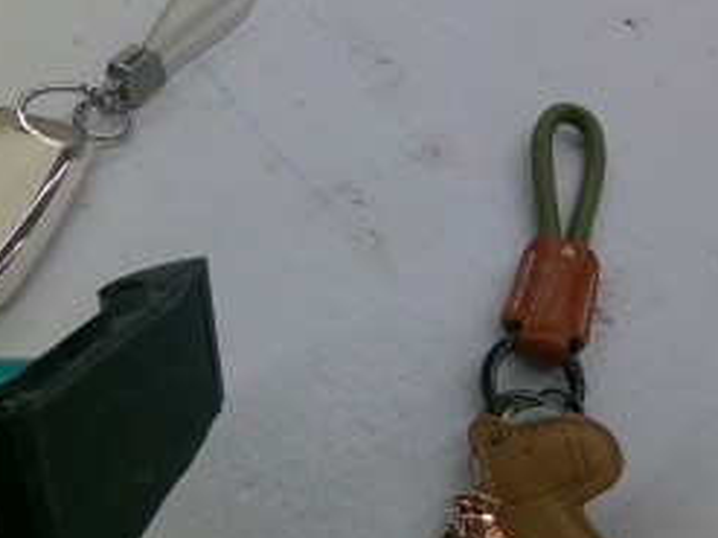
How far would I have to move to get from pixel column 190, row 280 to the tan leather charm located at column 545, row 487 in a straight line? Answer in m. A rough figure will do. Number only. Answer: 0.09
What's the z-distance of pixel column 638, row 184 from the camera? Answer in m. A rough figure will do. Number only. Answer: 0.21
Please report the distance between the lens and the white strap located at column 202, row 10. Answer in m. A rough figure will do. Number only. Answer: 0.25
